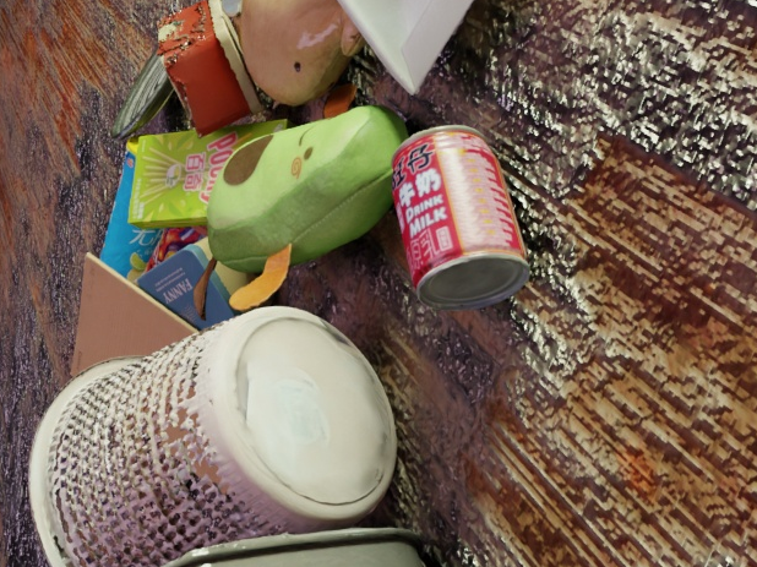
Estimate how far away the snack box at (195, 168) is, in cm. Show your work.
Edges: (127, 143), (287, 125)
True span ≈ 14.1 cm
Apparent span = √((287 - 127)² + (143 - 125)²) = 161 px
Focal length ≈ 1120 px
Depth = focal length × true span / apparent span = 1120 × 14.1 / 161 = 98.1 cm
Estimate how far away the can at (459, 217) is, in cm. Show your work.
Edges: (435, 126), (478, 308)
True span ≈ 11.0 cm
Apparent span = √((478 - 435)² + (308 - 126)²) = 187 px
Depth = focal length × true span / apparent span = 1120 × 11.0 / 187 = 65.9 cm
